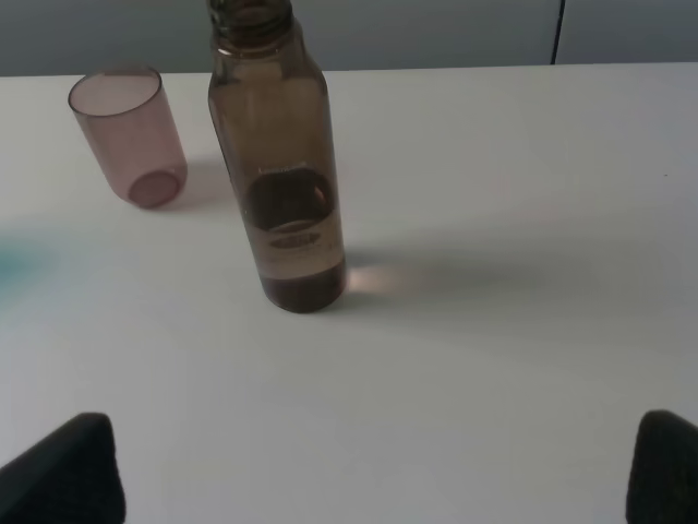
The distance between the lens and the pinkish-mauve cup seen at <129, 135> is 522 mm.
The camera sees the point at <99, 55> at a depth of 869 mm.
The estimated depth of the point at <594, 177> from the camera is 576 mm.
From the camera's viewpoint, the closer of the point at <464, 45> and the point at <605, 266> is the point at <605, 266>.
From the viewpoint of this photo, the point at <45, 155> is 616 mm away.
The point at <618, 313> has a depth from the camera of 482 mm.
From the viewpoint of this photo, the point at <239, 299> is 503 mm away.
